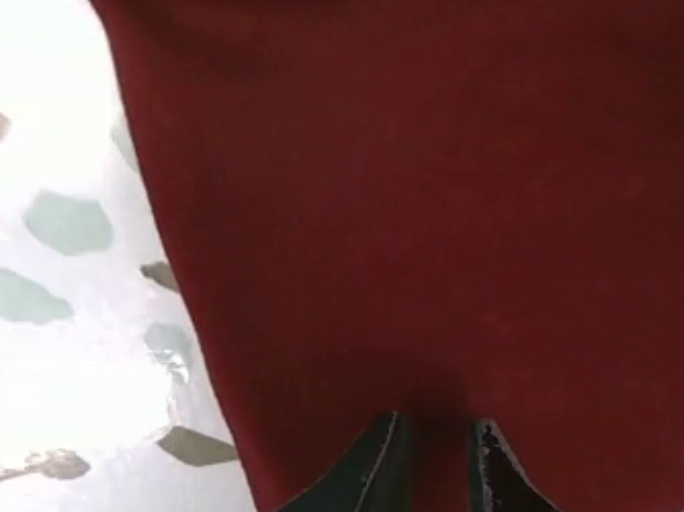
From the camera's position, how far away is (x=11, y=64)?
159mm

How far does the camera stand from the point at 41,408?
6.70 inches

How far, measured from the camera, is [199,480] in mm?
175

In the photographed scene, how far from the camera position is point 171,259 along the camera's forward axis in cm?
15.7

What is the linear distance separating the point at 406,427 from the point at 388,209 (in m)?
0.042

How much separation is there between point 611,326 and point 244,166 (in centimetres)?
8.1

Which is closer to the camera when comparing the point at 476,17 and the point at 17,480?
the point at 476,17

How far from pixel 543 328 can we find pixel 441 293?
23 mm

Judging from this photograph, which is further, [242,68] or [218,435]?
[218,435]

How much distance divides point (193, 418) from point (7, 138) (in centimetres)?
6.4

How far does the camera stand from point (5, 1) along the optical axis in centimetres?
15.7

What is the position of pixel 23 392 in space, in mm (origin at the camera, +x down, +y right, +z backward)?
(27, -62, -170)

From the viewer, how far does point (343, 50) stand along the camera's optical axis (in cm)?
15.2

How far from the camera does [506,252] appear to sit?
0.161 meters

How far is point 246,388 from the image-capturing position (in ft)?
0.531

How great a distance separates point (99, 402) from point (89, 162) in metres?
0.048

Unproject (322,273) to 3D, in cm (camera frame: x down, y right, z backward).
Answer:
(0.4, -0.3, -16.0)

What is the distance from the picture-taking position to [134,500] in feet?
0.573

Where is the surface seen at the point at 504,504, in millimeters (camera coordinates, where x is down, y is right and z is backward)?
(31, 20, -96)

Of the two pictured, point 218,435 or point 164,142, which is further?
point 218,435
